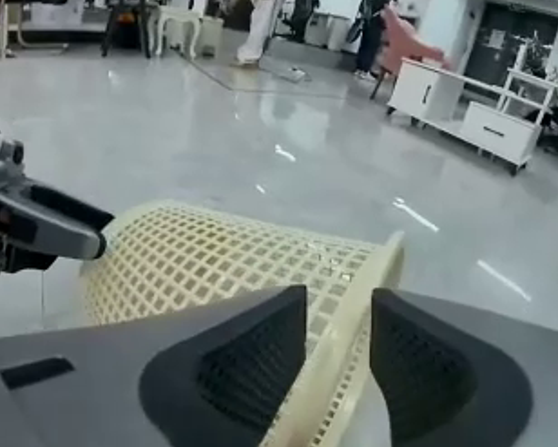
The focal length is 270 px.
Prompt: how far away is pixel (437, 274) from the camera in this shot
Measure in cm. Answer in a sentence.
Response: Pixel (437, 274) is at a depth of 53.7 cm.

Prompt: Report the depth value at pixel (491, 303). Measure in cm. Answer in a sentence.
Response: The depth of pixel (491, 303) is 47.4 cm.

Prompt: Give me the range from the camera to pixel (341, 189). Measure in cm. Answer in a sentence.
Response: Pixel (341, 189) sits 78.0 cm from the camera.

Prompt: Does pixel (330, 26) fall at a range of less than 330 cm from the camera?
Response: no

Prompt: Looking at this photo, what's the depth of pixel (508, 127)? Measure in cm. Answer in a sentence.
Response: Pixel (508, 127) appears at a camera distance of 109.1 cm.

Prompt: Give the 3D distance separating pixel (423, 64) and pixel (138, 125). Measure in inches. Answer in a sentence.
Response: The distance separating pixel (423, 64) and pixel (138, 125) is roughly 64.6 in.

